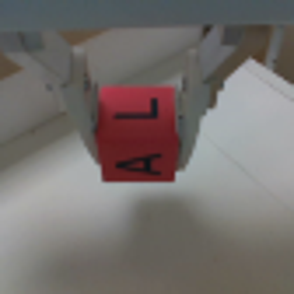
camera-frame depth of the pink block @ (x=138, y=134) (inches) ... 6.7
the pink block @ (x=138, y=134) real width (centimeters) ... 3.7
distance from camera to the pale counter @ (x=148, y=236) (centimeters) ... 22.4
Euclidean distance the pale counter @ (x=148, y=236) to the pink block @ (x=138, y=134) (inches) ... 3.2
